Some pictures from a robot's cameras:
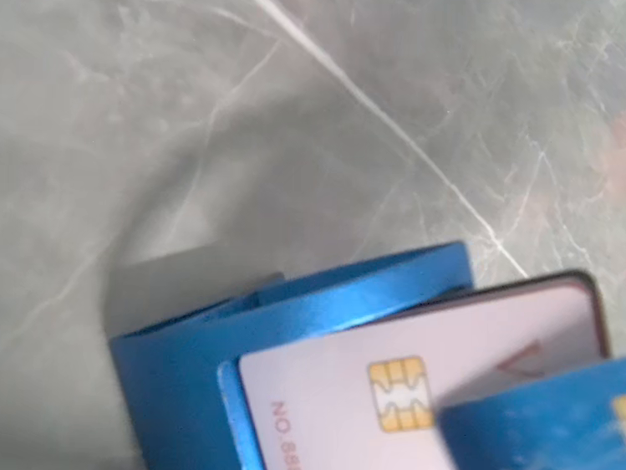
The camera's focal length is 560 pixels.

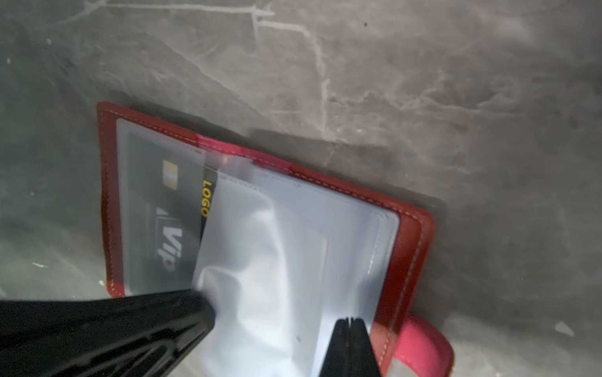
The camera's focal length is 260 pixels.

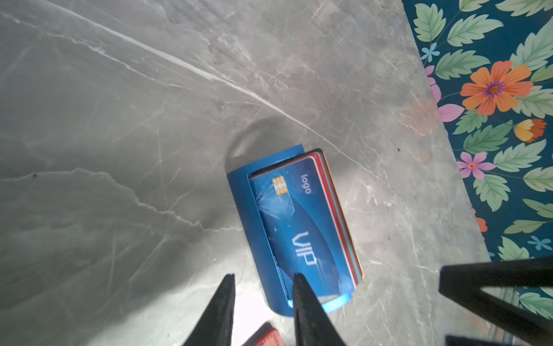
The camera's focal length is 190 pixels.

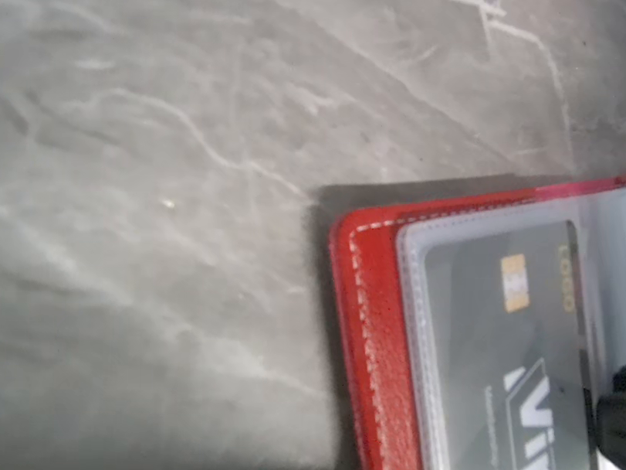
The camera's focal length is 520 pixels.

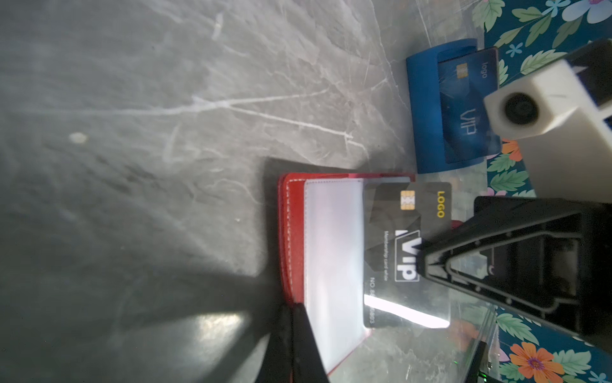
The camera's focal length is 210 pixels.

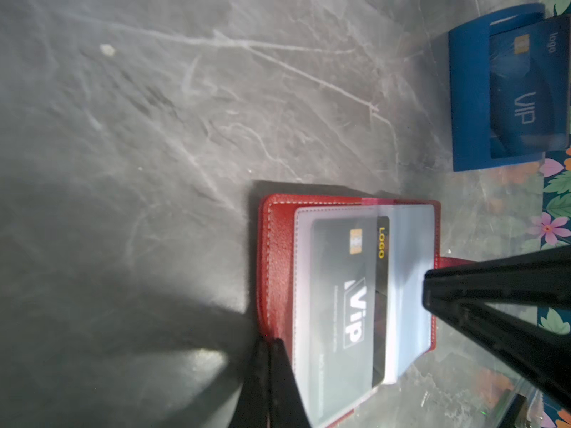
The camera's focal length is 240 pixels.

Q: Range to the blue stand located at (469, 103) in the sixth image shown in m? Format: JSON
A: {"answer_m": 0.20}
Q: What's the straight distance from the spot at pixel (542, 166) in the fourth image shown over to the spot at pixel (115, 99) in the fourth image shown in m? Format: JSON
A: {"answer_m": 0.10}
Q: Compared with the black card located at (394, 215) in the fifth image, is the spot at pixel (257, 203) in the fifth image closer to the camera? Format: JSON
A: {"answer": true}
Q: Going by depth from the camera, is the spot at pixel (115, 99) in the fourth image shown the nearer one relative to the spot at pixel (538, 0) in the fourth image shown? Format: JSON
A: {"answer": true}
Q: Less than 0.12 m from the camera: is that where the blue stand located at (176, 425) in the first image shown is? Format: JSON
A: {"answer": true}
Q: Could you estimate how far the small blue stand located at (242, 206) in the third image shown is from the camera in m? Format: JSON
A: {"answer_m": 0.15}
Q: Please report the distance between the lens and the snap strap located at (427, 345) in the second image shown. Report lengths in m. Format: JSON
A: {"answer_m": 0.09}
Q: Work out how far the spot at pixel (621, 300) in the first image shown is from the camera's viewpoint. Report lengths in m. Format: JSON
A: {"answer_m": 0.27}
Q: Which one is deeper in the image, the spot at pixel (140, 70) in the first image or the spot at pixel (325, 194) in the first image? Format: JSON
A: {"answer": "spot at pixel (325, 194) in the first image"}
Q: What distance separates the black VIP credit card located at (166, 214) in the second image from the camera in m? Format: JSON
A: {"answer_m": 0.13}
